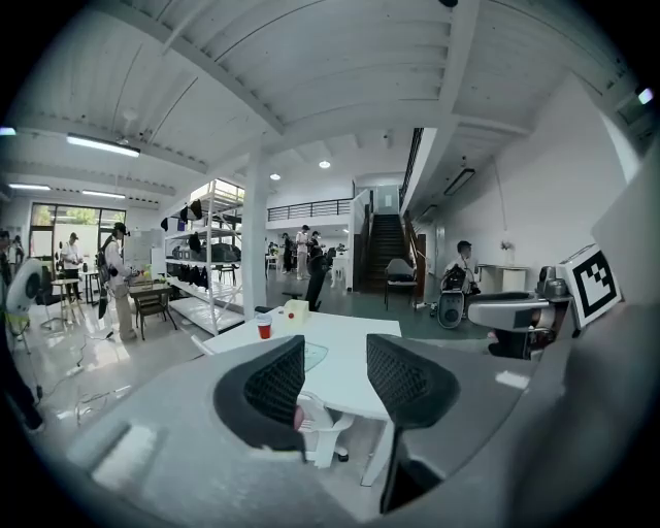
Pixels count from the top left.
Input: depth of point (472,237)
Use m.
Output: 2.47 m.
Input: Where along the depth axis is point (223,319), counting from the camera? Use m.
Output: 1.95 m.
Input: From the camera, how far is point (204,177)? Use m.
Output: 2.32 m.
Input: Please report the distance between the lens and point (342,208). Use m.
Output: 4.27 m.
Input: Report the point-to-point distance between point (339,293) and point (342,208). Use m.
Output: 2.40 m.
